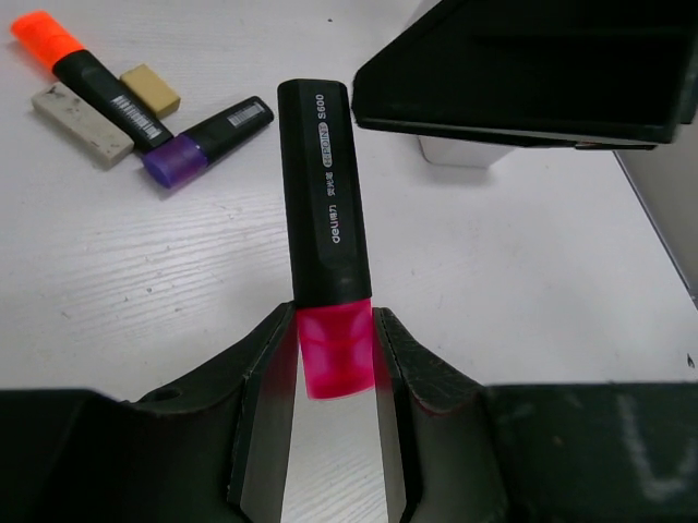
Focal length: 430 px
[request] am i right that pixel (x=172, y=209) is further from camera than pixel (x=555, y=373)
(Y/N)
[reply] N
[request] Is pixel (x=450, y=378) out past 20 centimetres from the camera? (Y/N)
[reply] N
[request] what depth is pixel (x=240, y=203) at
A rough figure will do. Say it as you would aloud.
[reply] Thirty centimetres
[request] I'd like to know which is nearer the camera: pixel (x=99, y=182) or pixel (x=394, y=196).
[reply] Pixel (x=99, y=182)
